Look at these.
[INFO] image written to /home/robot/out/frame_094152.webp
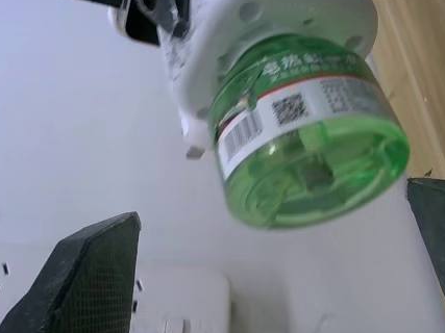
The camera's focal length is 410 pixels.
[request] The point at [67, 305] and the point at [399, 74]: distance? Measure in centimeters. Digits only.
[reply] 43
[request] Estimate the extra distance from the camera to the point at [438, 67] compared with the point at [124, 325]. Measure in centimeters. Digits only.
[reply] 27
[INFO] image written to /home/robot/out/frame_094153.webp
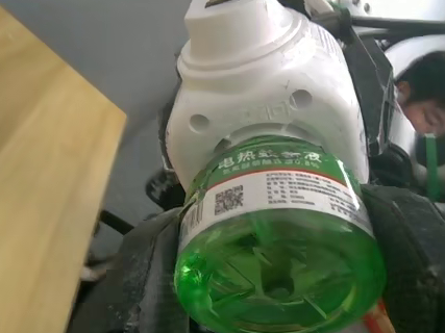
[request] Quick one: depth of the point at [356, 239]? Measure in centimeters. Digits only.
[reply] 8
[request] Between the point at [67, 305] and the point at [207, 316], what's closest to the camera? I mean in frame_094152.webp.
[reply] point at [67, 305]
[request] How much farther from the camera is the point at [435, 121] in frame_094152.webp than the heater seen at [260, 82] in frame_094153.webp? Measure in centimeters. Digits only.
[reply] 25
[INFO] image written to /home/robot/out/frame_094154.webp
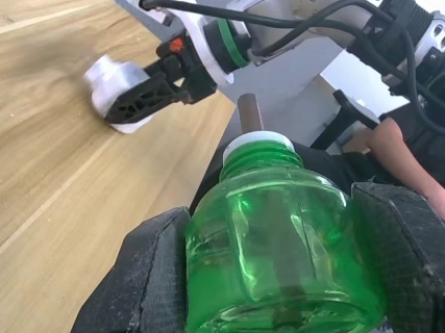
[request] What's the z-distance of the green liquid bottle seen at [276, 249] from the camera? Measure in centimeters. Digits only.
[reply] 8
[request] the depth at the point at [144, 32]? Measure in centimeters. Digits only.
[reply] 60
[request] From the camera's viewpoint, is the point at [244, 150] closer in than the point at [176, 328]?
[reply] No
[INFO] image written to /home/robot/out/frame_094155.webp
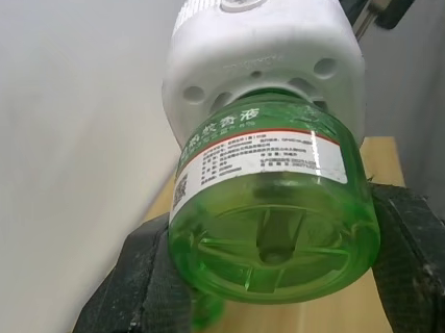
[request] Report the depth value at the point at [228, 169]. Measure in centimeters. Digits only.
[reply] 7
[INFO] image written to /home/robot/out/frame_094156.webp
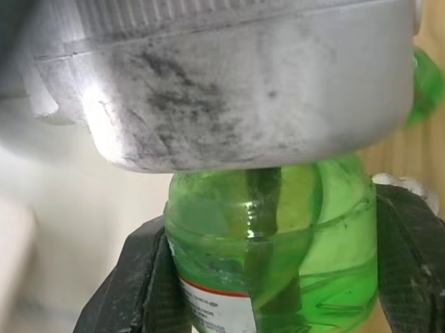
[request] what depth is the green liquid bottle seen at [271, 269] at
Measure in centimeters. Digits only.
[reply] 7
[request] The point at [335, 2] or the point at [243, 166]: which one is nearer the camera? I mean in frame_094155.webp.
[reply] point at [243, 166]
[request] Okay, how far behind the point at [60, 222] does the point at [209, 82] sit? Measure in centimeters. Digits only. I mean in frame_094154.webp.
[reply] 6
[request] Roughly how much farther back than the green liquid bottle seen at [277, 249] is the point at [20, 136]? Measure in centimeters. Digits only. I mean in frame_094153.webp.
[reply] 27
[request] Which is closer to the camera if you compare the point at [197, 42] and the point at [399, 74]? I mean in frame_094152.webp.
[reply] point at [197, 42]
